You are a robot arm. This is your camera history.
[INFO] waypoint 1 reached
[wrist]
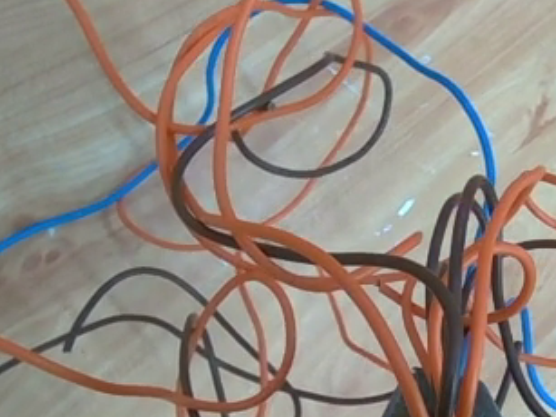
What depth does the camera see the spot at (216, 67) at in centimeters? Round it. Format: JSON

{"result_cm": 25}

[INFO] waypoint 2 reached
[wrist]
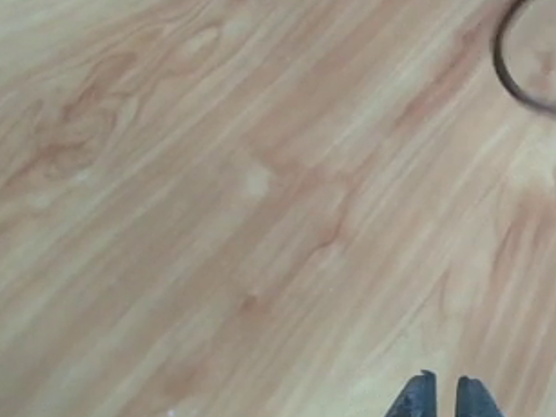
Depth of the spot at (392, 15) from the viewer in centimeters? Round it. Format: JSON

{"result_cm": 50}

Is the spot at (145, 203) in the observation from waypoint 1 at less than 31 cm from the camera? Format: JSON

{"result": true}

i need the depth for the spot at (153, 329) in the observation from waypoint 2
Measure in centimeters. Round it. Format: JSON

{"result_cm": 34}

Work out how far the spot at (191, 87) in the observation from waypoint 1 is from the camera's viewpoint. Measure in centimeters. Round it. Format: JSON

{"result_cm": 25}

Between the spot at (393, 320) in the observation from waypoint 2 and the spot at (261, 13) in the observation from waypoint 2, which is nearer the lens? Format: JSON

{"result": "spot at (393, 320) in the observation from waypoint 2"}

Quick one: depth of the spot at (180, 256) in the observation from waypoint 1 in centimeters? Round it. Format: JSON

{"result_cm": 25}

